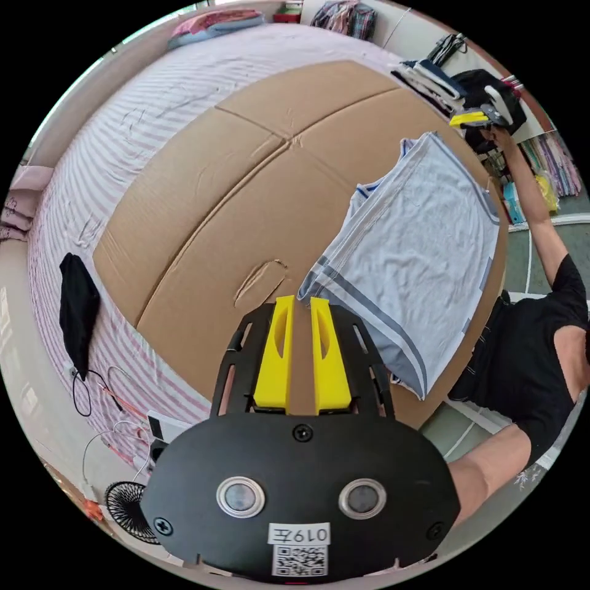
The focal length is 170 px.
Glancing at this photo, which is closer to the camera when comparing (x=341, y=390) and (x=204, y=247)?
(x=341, y=390)

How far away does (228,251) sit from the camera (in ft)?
0.88

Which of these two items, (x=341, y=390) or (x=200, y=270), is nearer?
(x=341, y=390)

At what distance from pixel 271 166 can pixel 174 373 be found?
1.447 ft

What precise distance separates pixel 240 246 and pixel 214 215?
0.238 feet

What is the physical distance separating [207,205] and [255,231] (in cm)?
9.7

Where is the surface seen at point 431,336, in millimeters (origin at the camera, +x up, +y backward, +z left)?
(-77, -292, -282)

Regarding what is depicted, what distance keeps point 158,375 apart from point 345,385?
407 mm

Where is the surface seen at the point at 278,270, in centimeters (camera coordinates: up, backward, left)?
(4.7, -26.9, 3.0)

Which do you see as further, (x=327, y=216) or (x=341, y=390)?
(x=327, y=216)

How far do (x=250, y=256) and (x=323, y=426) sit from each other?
0.26 meters

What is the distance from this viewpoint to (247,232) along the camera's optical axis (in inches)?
10.42

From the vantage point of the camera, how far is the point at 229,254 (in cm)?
26.9

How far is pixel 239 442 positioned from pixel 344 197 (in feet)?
1.08

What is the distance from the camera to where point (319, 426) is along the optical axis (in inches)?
1.89

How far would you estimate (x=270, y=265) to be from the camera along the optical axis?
0.884ft

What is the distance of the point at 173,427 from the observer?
0.28 m

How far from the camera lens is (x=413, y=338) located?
0.29 metres

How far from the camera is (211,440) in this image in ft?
0.14

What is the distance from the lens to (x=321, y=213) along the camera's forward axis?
0.878 ft

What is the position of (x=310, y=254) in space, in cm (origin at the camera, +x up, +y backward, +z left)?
(7.2, -27.1, -2.2)
